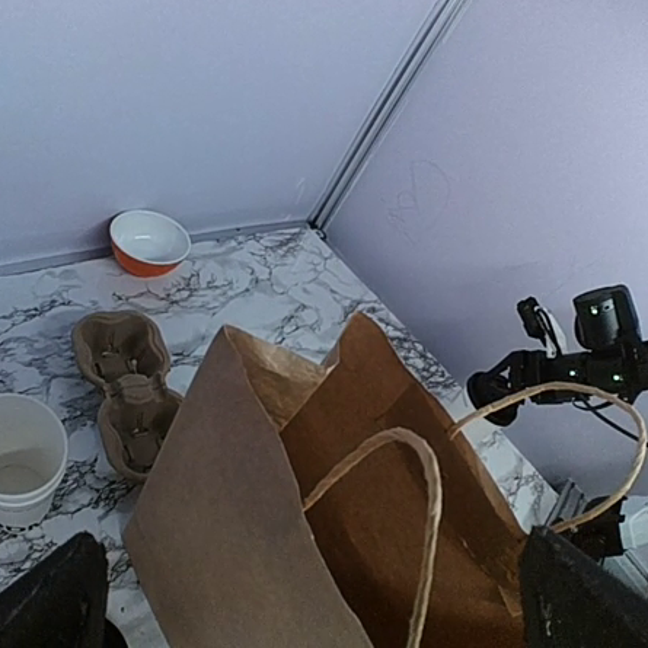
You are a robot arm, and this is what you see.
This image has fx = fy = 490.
Input: Check the distance from my fingertips to the lidless white cup at x=12, y=440.
(1) 17.8 cm
(2) 37.0 cm
Output: (2)
